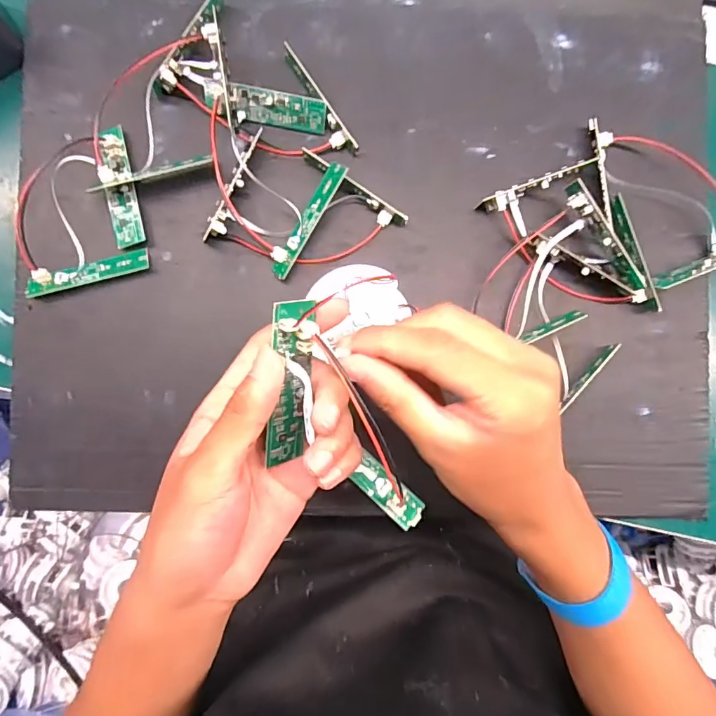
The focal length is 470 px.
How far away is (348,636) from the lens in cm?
28.4

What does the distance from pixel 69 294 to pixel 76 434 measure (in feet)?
0.32

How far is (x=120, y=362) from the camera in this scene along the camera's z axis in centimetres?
32.3

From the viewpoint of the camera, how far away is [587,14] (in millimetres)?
332

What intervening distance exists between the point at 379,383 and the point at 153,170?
0.22 metres

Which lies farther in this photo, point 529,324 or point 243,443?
point 529,324

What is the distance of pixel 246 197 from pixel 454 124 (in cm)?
15.6

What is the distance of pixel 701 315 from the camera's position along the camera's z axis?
32.7cm

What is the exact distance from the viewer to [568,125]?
0.33 meters

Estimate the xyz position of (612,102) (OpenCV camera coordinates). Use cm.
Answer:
(18.1, -18.2, 33.2)

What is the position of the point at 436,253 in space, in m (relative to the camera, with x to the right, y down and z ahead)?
(0.055, -0.073, 0.326)

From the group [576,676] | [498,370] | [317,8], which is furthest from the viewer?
[317,8]

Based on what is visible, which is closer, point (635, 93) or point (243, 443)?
point (243, 443)

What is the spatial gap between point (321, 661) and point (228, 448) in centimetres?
15.8

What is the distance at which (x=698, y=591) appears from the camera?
77.5cm

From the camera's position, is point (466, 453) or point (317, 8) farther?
point (317, 8)

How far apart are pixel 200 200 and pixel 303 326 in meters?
0.18

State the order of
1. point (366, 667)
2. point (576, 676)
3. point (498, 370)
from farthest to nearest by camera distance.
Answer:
point (576, 676), point (366, 667), point (498, 370)

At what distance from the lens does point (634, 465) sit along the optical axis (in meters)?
0.33

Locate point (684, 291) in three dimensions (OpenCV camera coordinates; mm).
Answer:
(227, -46, 324)

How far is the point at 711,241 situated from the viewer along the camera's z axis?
32.5 centimetres

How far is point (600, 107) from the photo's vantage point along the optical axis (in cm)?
33.1

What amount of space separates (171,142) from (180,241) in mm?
69
